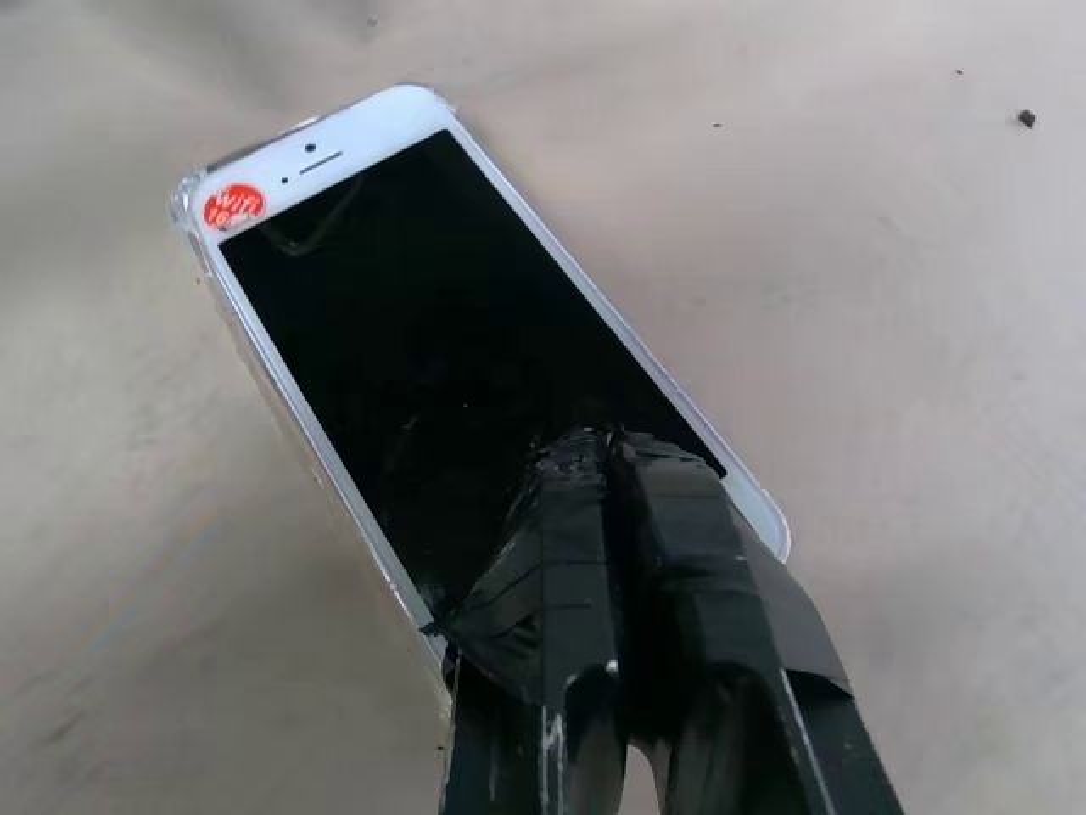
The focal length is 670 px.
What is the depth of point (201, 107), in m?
0.14
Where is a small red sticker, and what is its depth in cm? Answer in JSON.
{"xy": [240, 202], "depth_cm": 12.7}
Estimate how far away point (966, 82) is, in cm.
14.9
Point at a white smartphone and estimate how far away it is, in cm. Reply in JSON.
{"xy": [302, 230], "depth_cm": 12.6}
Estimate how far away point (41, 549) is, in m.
0.10
